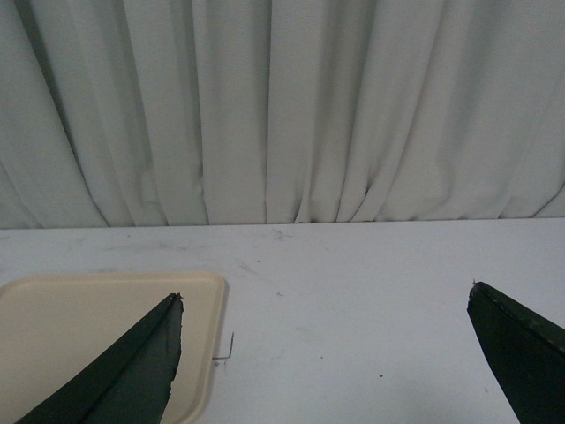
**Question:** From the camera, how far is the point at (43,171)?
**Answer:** 53.5cm

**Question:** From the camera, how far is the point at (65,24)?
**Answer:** 42.8cm

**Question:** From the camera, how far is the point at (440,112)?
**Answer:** 50.2cm

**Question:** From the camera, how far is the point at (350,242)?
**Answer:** 57.7cm

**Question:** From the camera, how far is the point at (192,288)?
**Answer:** 48.4cm

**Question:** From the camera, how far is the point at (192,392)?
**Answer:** 35.2cm

